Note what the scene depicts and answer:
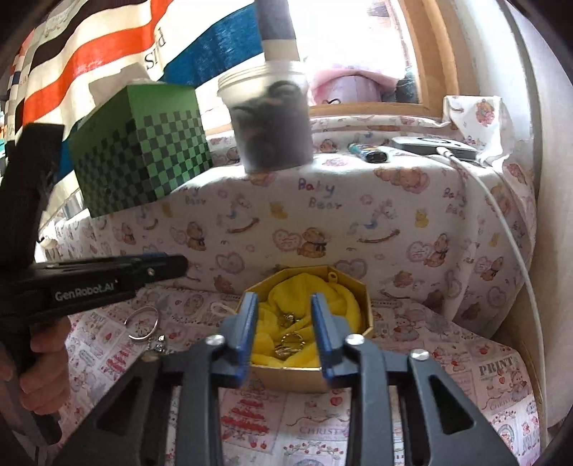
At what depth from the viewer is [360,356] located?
0.067 m

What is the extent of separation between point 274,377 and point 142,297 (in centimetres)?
25.8

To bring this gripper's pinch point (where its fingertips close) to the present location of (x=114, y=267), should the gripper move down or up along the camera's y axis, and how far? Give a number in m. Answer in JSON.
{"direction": "up", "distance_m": 0.024}

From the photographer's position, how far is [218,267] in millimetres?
252

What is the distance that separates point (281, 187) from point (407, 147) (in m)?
0.132

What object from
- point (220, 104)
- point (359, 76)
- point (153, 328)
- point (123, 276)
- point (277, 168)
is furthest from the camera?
point (359, 76)

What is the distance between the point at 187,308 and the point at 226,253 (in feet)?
0.319

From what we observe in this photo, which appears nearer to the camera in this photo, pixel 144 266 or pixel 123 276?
pixel 123 276

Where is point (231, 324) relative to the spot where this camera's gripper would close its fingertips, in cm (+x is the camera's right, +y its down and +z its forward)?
(-2.5, 0.0, -3.9)

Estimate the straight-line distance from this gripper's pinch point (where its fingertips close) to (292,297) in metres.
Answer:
0.087

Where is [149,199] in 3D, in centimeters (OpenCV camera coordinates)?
(-14.3, -4.5, 19.7)

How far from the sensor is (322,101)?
312 millimetres

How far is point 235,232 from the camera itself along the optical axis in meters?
0.223

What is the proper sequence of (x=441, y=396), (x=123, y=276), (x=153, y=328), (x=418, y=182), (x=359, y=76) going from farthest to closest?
(x=359, y=76) > (x=153, y=328) > (x=418, y=182) > (x=123, y=276) > (x=441, y=396)

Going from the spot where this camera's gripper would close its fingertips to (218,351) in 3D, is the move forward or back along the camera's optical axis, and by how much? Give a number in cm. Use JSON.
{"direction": "back", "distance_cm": 5.7}

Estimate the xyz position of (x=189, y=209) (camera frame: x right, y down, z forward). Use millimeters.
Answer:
(-103, -35, 219)

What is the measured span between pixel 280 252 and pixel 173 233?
0.133 meters

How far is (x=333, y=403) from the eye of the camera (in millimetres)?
129

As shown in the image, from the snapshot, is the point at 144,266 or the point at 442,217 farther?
the point at 442,217

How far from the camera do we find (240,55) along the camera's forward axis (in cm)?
17.5

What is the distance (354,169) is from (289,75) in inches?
4.03

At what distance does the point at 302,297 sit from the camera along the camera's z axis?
0.697ft

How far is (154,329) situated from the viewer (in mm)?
223

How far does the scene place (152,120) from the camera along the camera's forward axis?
174 millimetres

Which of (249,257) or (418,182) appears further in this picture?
(249,257)

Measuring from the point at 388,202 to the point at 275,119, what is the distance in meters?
0.122

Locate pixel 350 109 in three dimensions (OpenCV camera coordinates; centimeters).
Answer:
(9.5, -19.1, 26.7)
